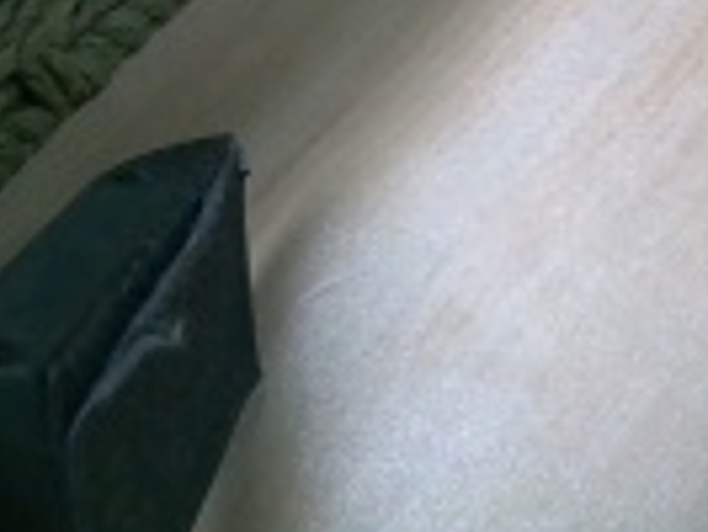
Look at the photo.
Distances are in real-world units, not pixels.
the point at x=258, y=412 → the point at x=428, y=236 length: 2 cm
true distance the point at x=444, y=428 to the point at x=332, y=98: 4 cm
depth at the point at x=444, y=428: 10 cm
estimated depth of the point at x=540, y=369: 10 cm
the point at x=332, y=284 camera range: 11 cm
the point at x=428, y=236 distance from viewpoint: 11 cm
depth of the point at x=332, y=98: 12 cm
the point at x=258, y=412 distance from lens: 11 cm
